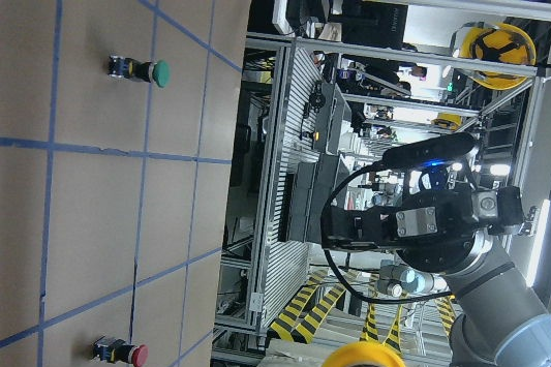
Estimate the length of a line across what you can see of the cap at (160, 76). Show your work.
True span: about 4.2 cm
Edge pixels: (160, 60), (160, 87)
Apparent span = 87 - 60 = 27 px
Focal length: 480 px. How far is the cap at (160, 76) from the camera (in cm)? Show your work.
Depth = focal length * true span / apparent span = 480 * 4.2 / 27 = 74.7 cm
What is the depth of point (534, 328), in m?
0.48
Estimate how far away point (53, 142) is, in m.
0.67
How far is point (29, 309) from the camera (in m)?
0.68
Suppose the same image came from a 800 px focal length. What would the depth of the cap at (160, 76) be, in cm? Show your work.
Depth = focal length * true span / apparent span = 800 * 4.2 / 27 = 124.4 cm
